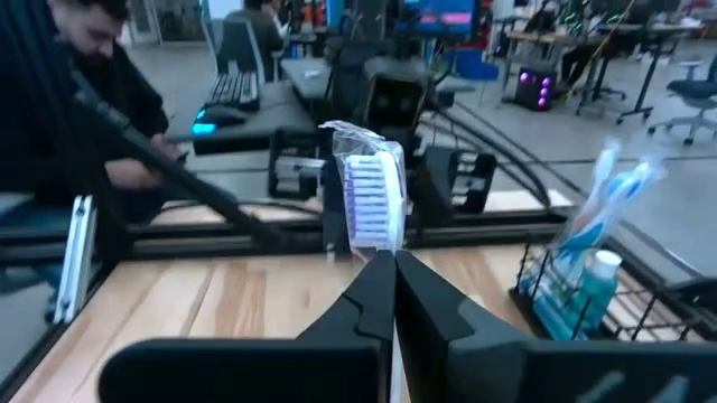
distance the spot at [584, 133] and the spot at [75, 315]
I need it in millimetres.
The distance from the spot at [584, 133] to the spot at [75, 315] is 4422 millimetres.
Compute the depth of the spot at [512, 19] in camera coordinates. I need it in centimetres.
Relative to the camera, the spot at [512, 19] sits at a depth of 454.2 centimetres.
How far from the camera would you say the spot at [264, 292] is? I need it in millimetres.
Measured from the camera, the spot at [264, 292] is 472 millimetres away.
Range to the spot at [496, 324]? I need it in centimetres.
Measured from the camera, the spot at [496, 324] is 6.2 centimetres away.
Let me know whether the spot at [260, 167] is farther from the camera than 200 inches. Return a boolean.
false
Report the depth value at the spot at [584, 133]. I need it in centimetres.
The z-distance from the camera to the spot at [584, 133] is 380.6 centimetres.
